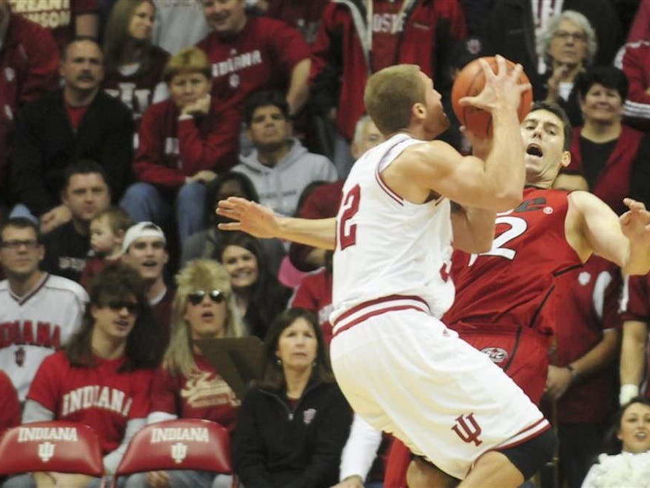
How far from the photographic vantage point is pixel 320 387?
17.6 m

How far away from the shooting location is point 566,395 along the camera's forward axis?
62.3 ft

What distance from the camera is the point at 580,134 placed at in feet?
68.2

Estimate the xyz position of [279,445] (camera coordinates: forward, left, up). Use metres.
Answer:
(17.27, 0.26, -1.18)

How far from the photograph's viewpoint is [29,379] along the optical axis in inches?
790

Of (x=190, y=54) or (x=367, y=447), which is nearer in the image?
(x=367, y=447)

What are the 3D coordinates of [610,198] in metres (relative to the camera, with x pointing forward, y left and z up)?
(20.27, -1.96, 0.31)

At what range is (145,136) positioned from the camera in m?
23.1

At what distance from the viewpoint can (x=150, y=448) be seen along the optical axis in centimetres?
1746

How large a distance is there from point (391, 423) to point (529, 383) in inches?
63.5

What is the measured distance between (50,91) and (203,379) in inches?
251

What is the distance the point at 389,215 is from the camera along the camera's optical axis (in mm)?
11780

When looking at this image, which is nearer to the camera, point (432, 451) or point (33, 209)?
point (432, 451)

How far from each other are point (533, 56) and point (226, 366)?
4.82 meters

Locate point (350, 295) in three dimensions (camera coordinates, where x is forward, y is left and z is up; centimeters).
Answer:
(1187, -10, -21)

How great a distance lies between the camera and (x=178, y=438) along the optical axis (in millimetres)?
17472

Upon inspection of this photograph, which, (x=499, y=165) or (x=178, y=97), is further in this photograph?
(x=178, y=97)

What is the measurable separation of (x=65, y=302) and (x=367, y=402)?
853 centimetres

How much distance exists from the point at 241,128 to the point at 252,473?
6651 mm

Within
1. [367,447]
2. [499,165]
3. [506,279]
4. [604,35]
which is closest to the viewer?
[499,165]

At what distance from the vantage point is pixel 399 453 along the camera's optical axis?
13.4 metres

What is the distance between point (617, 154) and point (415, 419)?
896 centimetres

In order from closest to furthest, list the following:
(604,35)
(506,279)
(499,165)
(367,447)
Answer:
(499,165)
(506,279)
(367,447)
(604,35)
